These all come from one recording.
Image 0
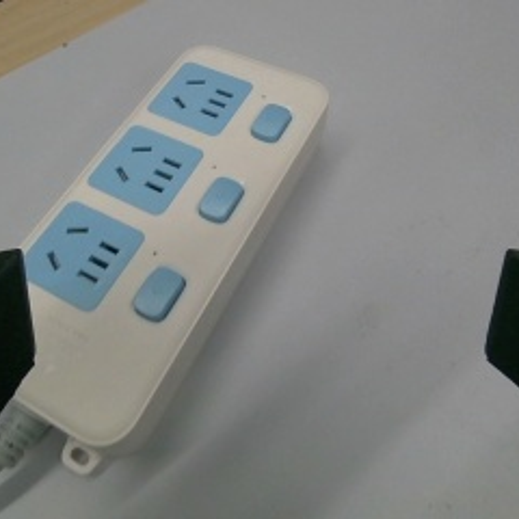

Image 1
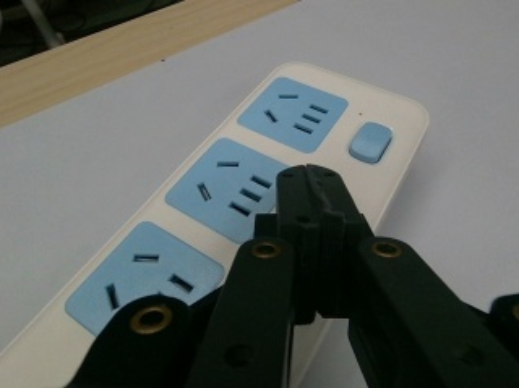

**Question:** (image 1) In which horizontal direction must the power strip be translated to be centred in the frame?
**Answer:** left

